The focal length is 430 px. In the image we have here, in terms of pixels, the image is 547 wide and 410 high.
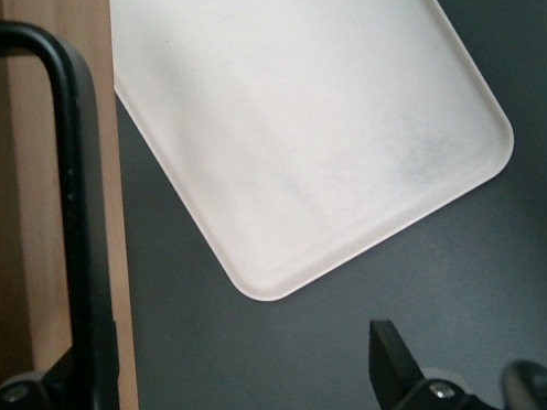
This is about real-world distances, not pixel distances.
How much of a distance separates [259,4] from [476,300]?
31.6cm

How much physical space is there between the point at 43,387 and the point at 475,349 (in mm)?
371

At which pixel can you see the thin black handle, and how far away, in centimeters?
[79,193], 11.2 centimeters

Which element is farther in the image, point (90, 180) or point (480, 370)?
point (480, 370)

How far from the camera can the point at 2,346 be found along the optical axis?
12.4 centimetres

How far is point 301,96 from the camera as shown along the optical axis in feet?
1.181

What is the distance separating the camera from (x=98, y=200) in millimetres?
120

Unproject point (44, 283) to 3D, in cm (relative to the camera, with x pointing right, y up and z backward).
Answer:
(-8.0, -2.7, -14.8)

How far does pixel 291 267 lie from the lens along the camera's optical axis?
1.245 feet

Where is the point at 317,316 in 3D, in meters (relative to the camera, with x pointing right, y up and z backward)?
(0.039, -0.100, -0.386)

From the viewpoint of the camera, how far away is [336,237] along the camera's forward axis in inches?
14.70

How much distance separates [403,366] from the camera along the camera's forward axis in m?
0.111

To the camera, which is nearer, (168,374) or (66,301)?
(66,301)

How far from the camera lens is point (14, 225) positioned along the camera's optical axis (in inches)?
5.25

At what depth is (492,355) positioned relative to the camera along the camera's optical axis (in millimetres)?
379

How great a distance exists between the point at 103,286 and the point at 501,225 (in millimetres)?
342

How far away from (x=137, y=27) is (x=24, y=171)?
10.48 inches

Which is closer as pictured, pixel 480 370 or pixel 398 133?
pixel 398 133
